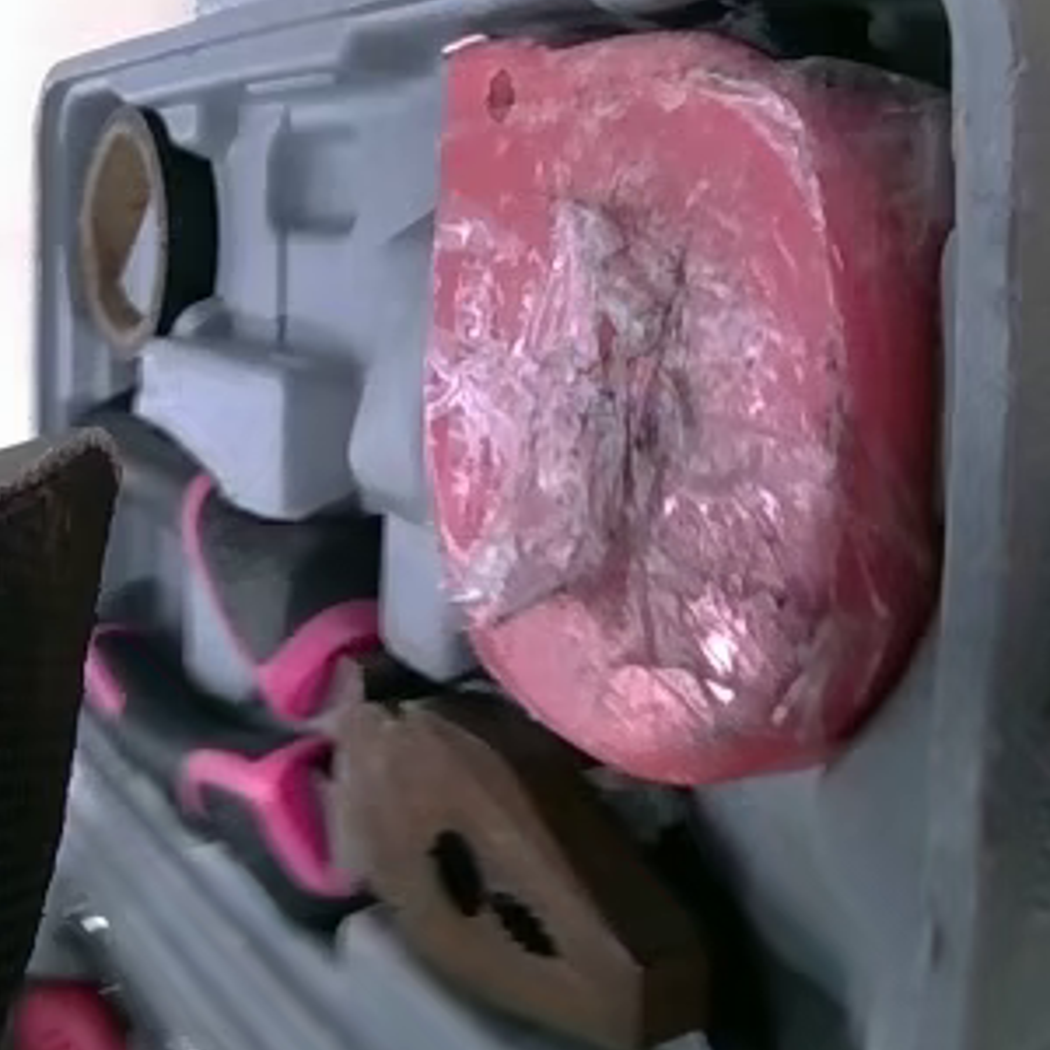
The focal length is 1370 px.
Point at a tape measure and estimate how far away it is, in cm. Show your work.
Position in the image: (691, 397)
Edge pixels: (671, 781), (694, 33)
Span in pixels = sqrt((694 - 671)^2 + (781 - 33)^2) = 748 px
Actual span ≈ 5.2 cm
Distance from the camera = focal length * actual span / span in pixels = 1370 * 5.2 / 748 = 9.5 cm
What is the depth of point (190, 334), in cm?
19.0
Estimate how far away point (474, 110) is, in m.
0.111
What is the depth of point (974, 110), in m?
0.074
